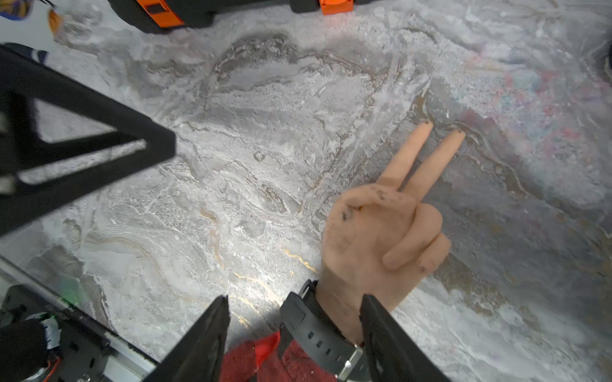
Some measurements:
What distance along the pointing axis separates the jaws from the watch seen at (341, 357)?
1.6 cm
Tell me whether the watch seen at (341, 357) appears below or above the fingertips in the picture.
below
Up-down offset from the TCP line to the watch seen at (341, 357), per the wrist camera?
down: 6.7 cm
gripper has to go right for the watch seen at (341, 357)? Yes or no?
yes
